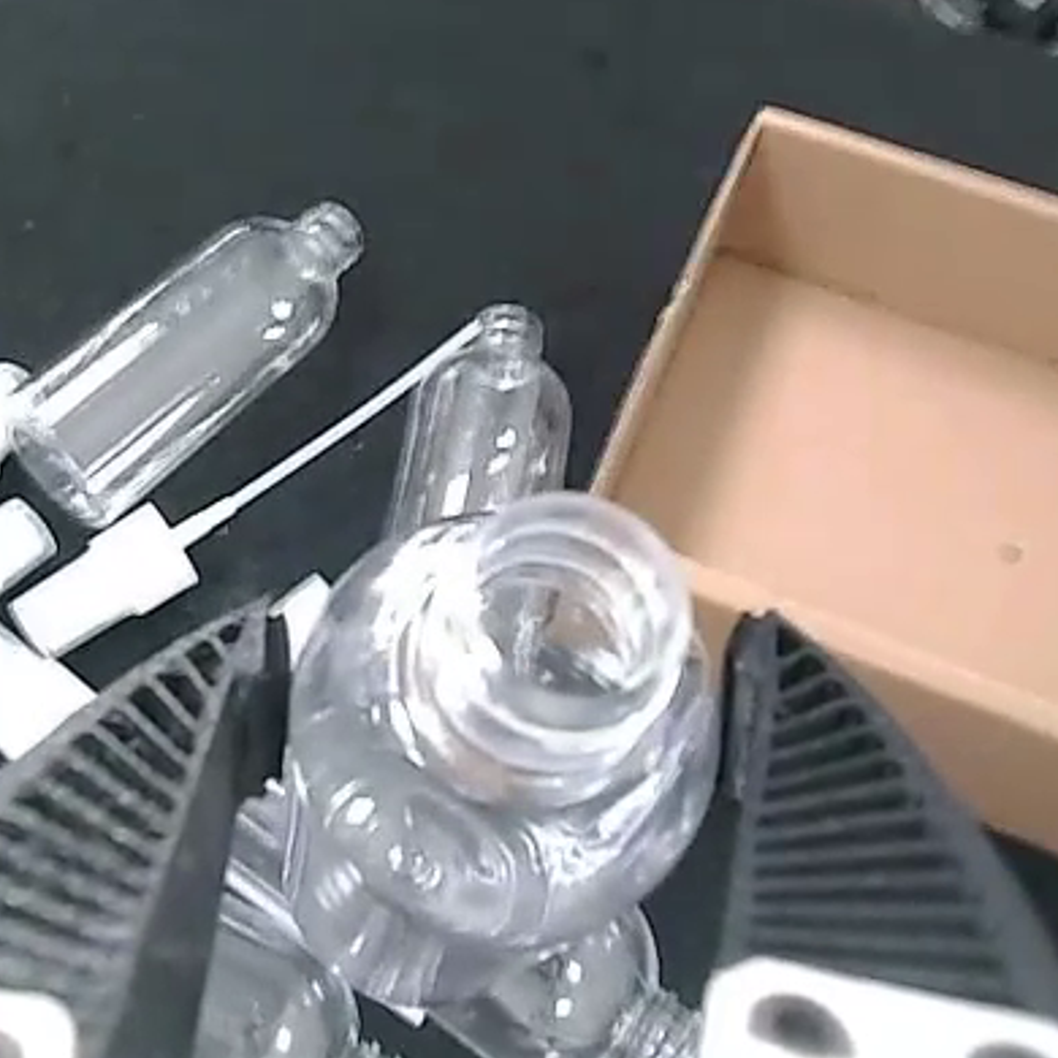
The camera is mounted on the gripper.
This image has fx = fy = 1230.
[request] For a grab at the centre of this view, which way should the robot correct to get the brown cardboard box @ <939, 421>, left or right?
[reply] right
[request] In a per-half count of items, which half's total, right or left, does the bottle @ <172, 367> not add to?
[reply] right
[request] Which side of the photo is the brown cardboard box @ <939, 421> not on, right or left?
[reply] left
